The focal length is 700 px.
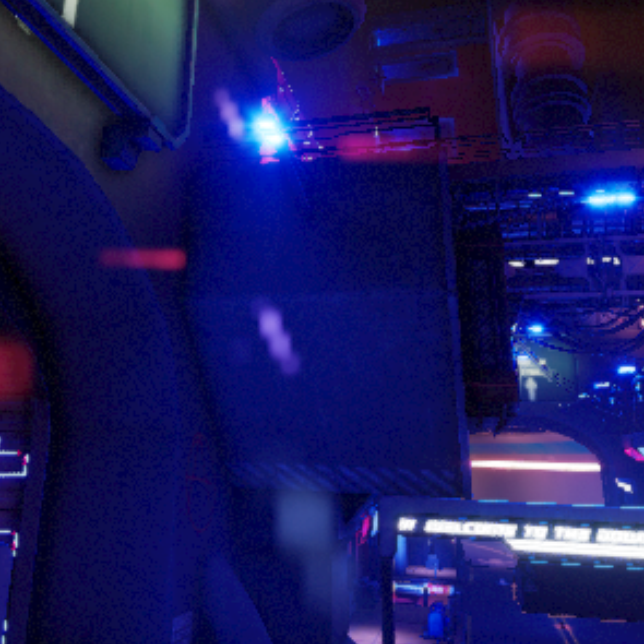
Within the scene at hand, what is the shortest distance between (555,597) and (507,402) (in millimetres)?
3396

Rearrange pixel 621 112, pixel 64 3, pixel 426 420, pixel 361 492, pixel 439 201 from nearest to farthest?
pixel 64 3 < pixel 439 201 < pixel 426 420 < pixel 361 492 < pixel 621 112

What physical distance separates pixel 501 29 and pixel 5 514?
67769 millimetres

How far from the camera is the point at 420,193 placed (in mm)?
12796

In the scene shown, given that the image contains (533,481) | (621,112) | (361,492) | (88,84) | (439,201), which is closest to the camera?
(88,84)

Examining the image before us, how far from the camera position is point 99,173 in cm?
1006

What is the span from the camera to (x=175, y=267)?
13.0 metres

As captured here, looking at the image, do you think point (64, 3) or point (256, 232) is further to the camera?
point (256, 232)

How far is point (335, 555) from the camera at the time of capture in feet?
54.1

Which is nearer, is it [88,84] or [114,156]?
[88,84]

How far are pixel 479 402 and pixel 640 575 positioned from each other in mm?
3690

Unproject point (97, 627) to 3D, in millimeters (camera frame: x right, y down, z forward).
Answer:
(-4002, 5220, 12850)

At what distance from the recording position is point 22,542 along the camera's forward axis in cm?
1308

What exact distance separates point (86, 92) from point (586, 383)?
58161 millimetres

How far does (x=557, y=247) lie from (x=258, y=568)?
18.7m

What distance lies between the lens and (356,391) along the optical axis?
550 inches

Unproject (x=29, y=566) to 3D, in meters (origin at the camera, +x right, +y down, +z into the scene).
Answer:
(-5.34, 4.32, 12.97)

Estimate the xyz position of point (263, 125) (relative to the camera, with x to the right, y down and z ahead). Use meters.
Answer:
(-0.91, -3.00, 10.21)

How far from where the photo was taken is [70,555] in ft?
43.2

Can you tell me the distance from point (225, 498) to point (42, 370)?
16.3ft

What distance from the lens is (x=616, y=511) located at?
12770 mm

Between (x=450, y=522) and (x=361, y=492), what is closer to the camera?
(x=450, y=522)

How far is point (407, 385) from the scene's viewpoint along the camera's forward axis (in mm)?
13688
